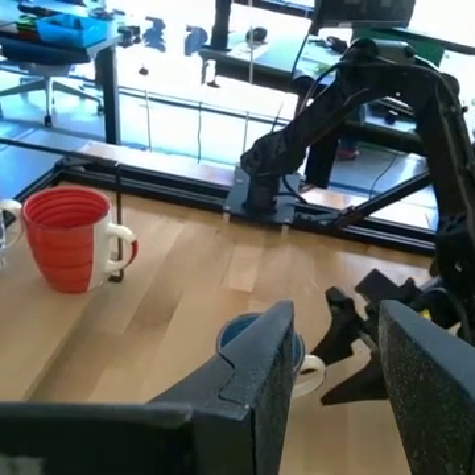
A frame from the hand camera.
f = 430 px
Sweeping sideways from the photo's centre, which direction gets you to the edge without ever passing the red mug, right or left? right
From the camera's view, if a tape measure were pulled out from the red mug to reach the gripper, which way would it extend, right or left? right
